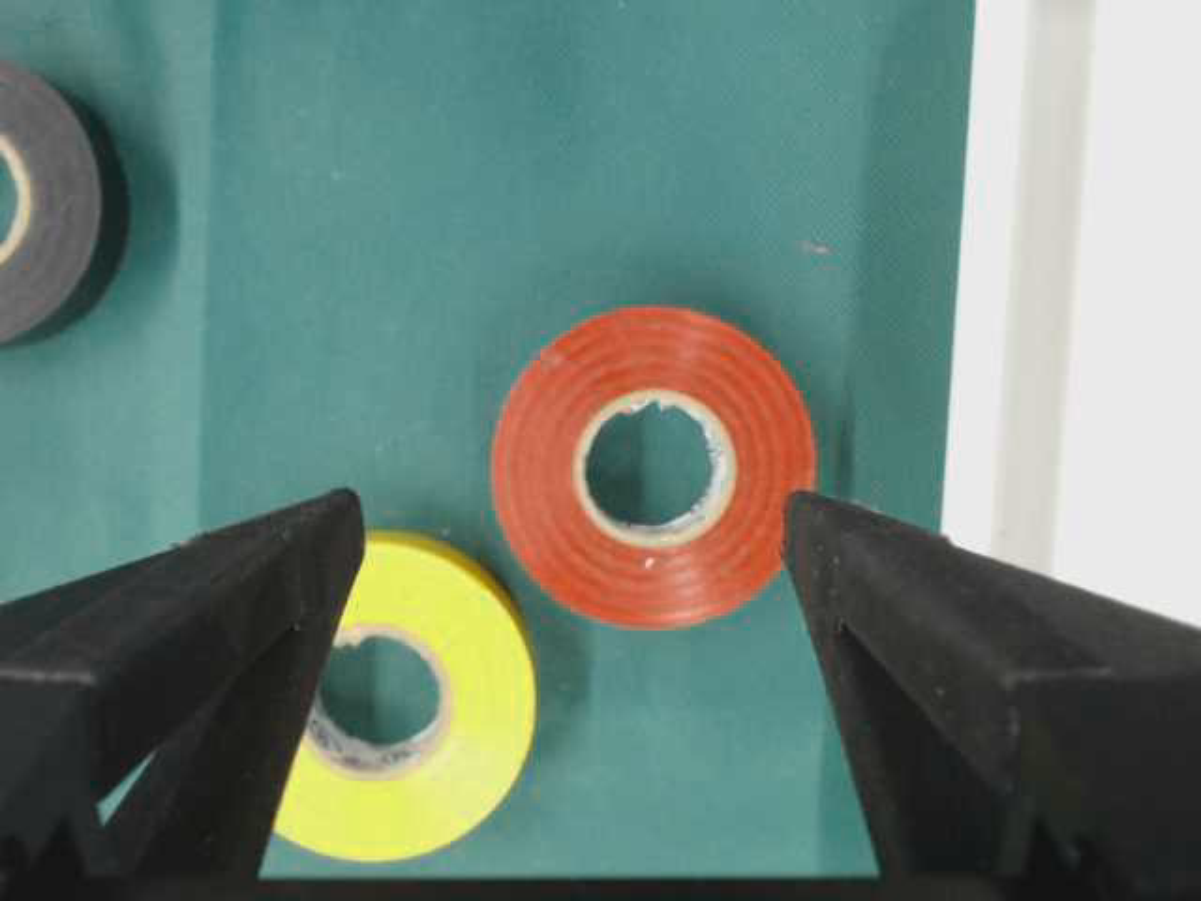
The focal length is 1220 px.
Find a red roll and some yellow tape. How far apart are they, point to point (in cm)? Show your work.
Red roll: pixel (678, 573), depth ≈ 27.2 cm
Yellow tape: pixel (402, 802), depth ≈ 27.6 cm
Gap in the image plane ≈ 8.1 cm
Depth gap = 27.6 - 27.2 = 0.4 cm
Total distance = √(gap in the image plane² + depth gap²) = √(8.1² + 0.4²) = 8.1 cm
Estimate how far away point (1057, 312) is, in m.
0.283
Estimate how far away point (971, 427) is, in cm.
24.7
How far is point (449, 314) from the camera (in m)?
0.279
